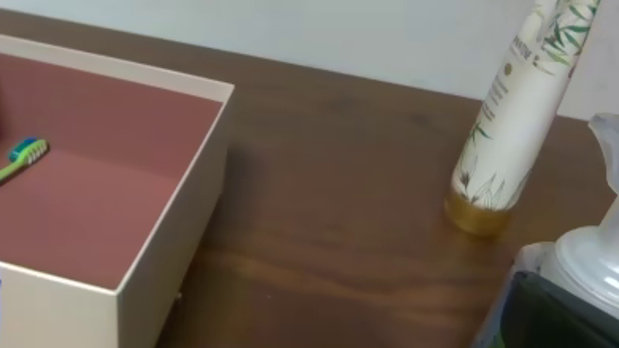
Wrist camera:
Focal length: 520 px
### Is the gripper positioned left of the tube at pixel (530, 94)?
Yes

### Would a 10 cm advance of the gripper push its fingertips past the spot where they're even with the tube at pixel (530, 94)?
No

